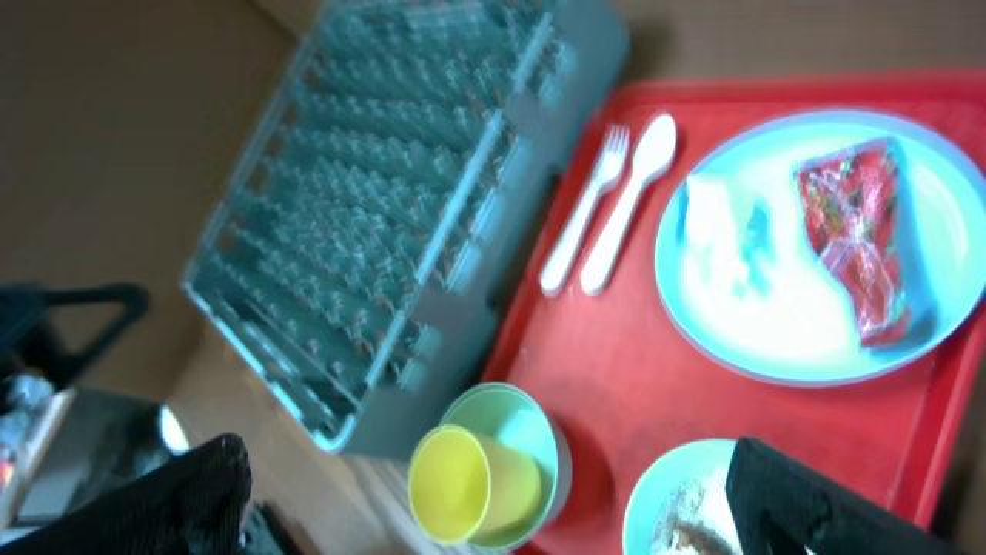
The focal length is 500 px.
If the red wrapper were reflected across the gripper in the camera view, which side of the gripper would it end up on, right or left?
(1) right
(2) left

(2)

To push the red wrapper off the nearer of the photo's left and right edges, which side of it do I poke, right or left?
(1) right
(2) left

(2)

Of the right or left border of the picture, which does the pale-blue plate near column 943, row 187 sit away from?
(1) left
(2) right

(1)

